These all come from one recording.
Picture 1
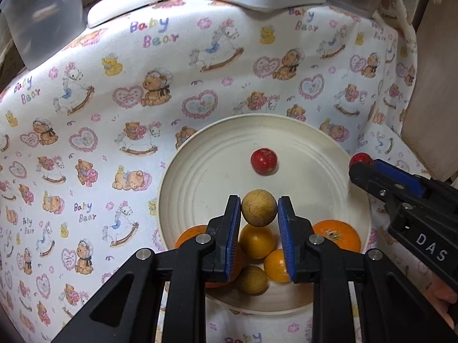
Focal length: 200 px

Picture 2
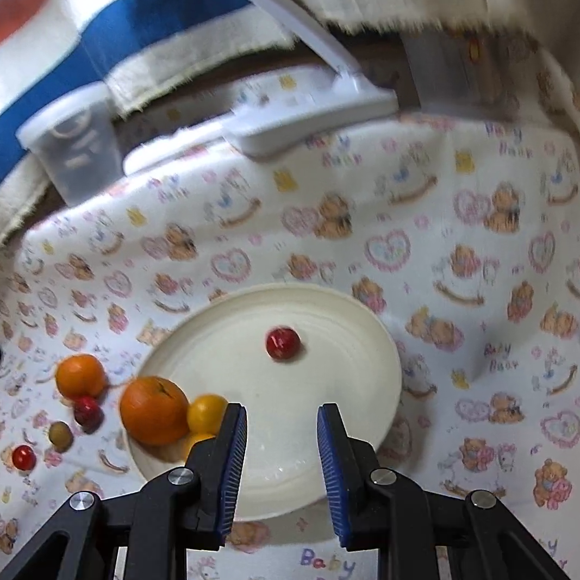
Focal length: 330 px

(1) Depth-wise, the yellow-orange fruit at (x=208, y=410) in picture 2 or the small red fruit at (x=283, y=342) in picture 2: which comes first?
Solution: the yellow-orange fruit
